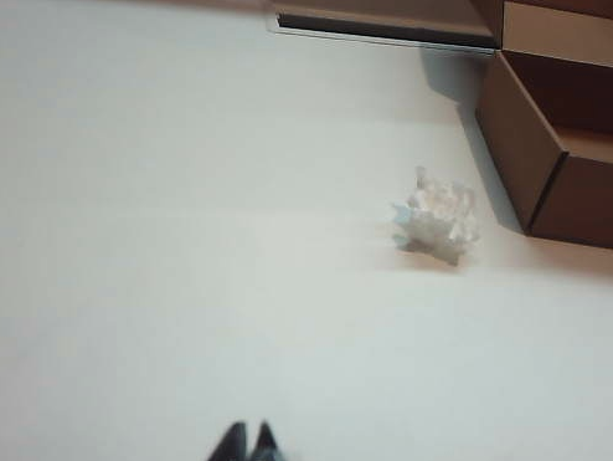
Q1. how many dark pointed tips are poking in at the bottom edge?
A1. Two

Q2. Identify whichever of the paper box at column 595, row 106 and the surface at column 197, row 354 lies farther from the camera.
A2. The paper box at column 595, row 106 is further away.

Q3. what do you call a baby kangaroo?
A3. A joey

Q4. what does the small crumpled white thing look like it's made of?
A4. It looks like thin paper or tissue.

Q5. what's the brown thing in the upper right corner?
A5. It's an open cardboard box.

